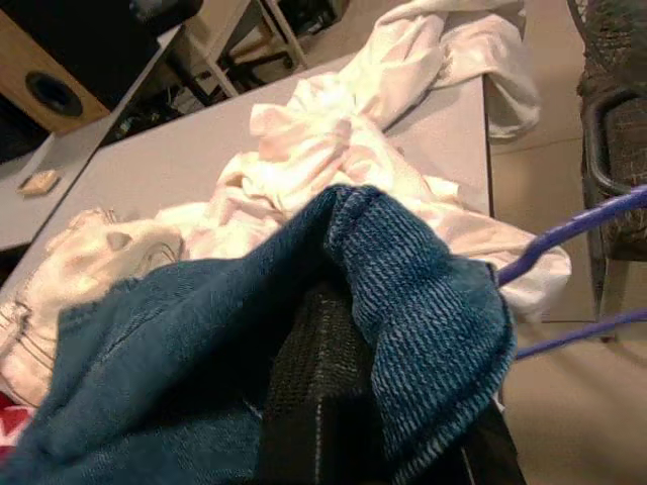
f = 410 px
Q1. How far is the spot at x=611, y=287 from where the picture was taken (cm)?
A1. About 63.7 cm.

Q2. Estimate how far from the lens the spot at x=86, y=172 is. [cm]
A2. About 71.6 cm.

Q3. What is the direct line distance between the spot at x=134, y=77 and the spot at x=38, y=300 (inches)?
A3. About 28.5 in.

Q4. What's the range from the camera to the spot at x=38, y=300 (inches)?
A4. About 11.7 in.

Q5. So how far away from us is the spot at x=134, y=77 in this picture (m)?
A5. About 0.868 m.

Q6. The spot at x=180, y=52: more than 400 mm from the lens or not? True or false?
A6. True.

